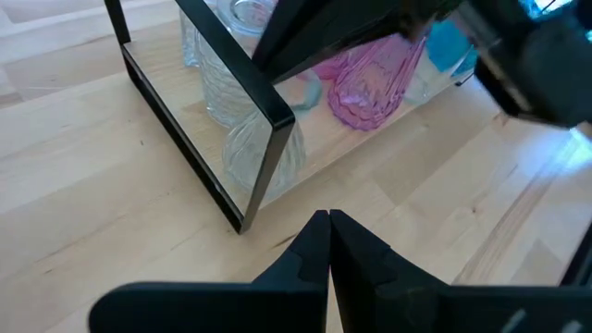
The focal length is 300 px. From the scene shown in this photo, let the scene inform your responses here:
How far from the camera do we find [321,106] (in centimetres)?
30.1

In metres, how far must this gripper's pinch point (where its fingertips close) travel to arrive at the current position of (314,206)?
0.193

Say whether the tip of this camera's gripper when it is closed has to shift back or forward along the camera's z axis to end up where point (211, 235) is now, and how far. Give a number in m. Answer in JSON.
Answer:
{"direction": "forward", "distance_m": 0.153}

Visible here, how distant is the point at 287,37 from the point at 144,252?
0.678ft

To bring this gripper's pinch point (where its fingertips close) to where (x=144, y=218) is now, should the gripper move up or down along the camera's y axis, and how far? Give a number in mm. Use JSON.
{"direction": "down", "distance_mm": 23}

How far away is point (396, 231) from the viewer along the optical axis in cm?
31.5

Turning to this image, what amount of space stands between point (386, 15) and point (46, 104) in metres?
0.309

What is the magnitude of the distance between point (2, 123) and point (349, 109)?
0.304 metres

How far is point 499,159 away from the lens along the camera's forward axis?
0.407 metres

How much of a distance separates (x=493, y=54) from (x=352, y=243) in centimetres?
8.9

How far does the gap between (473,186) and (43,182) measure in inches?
17.61

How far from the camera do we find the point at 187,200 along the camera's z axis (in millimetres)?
270

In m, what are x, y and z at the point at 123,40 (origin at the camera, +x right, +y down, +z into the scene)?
(-0.158, -0.117, 0.267)

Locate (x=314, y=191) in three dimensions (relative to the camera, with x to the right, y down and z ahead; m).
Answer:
(0.017, 0.023, 0.308)

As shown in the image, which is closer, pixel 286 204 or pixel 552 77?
pixel 552 77

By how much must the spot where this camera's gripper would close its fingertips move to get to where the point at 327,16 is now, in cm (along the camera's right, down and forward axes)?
(0.1, -8.0, 0.9)

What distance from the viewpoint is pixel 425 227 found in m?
0.327

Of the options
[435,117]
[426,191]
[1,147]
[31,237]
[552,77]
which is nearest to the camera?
[552,77]

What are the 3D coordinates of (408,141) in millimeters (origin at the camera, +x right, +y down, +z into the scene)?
(137, -35, 374)

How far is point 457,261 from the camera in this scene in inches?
12.61

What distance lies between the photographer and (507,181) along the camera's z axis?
393 millimetres

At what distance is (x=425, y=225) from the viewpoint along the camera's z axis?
1.077ft

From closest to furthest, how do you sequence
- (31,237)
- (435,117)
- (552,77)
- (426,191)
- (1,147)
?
1. (552,77)
2. (31,237)
3. (1,147)
4. (426,191)
5. (435,117)

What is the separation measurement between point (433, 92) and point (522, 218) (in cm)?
19.6

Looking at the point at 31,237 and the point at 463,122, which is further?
the point at 463,122

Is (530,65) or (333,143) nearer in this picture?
(530,65)

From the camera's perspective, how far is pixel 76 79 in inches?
11.41
